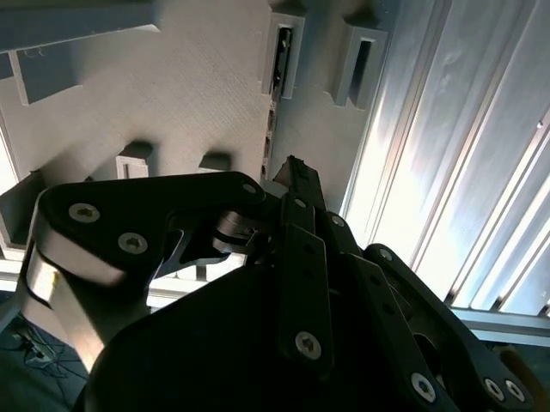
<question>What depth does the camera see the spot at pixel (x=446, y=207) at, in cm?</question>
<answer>It's roughly 22.3cm from the lens.</answer>
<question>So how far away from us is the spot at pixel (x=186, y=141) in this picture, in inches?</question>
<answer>Looks like 7.9in.</answer>
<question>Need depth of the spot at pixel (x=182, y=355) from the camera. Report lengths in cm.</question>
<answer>Its depth is about 6.1cm.</answer>
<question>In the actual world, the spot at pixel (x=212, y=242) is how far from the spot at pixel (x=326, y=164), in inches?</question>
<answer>Around 4.4in, point to point.</answer>
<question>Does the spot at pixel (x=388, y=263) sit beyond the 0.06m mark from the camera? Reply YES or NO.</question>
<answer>YES</answer>
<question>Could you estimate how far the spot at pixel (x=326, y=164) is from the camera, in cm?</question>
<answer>Looks like 20.5cm.</answer>
